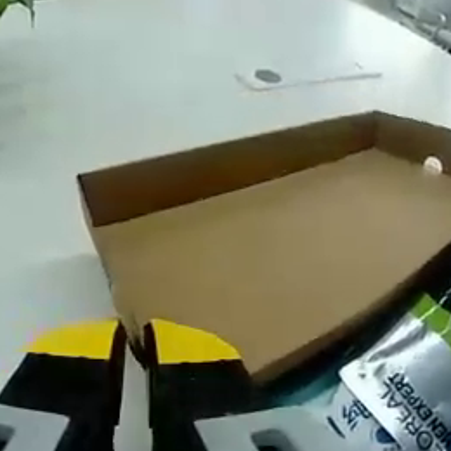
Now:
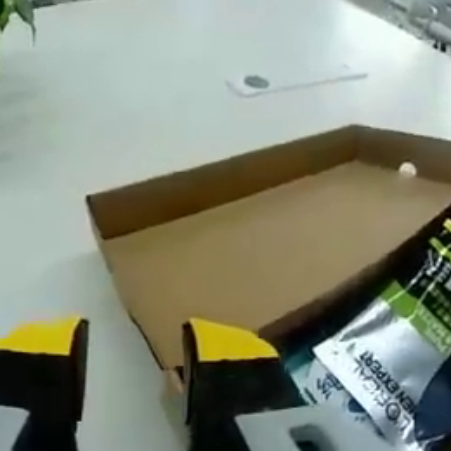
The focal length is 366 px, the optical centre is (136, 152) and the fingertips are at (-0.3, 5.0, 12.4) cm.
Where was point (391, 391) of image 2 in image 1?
[423, 418]
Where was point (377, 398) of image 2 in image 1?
[407, 426]
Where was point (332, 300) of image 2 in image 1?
[361, 318]
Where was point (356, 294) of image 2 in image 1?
[386, 309]
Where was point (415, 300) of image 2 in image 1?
[448, 315]
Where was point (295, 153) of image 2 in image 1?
[310, 137]
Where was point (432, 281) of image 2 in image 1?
out of view
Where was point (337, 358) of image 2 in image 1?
[364, 381]
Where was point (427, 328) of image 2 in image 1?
out of view
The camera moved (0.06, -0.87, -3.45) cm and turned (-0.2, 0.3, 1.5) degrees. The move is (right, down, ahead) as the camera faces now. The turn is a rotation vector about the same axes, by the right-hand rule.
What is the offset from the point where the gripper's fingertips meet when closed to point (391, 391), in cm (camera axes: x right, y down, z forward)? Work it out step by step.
In image 1: (423, 418)
Lens distortion: too large to triangulate
Depth by eye ≈ 14.7 cm
Right of the camera ≈ 15.6 cm
Down from the camera ≈ 14.7 cm
Offset = (right, down, depth) - fingertips = (15.6, 14.7, 14.7) - (-0.3, 5.0, 12.4) = (15.9, 9.7, 2.3) cm
Is that point where the fingertips would close? no
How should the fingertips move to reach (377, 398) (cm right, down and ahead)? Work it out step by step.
In image 1: (407, 426)
Lens distortion: too large to triangulate
Depth by eye ≈ 14.9 cm
Right of the camera ≈ 14.7 cm
Down from the camera ≈ 15.0 cm
Offset = (right, down, depth) - fingertips = (14.7, 15.0, 14.9) - (-0.3, 5.0, 12.4) = (15.0, 10.0, 2.5) cm
Is that point where the fingertips would close? no
